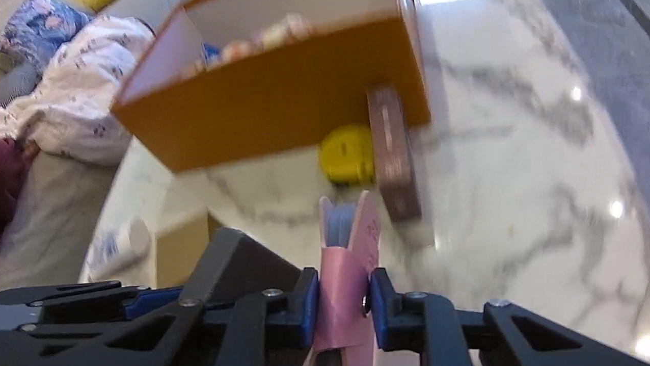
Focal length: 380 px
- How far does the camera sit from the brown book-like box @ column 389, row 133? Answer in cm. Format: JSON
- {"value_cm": 26.0}
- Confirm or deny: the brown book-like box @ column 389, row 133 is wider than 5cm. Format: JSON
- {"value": false}
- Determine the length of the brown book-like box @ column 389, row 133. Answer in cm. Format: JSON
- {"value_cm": 10.3}
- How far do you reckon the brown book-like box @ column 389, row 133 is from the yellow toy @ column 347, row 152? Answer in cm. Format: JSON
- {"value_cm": 6.3}
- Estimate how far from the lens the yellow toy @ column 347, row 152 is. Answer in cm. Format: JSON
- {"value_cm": 31.6}
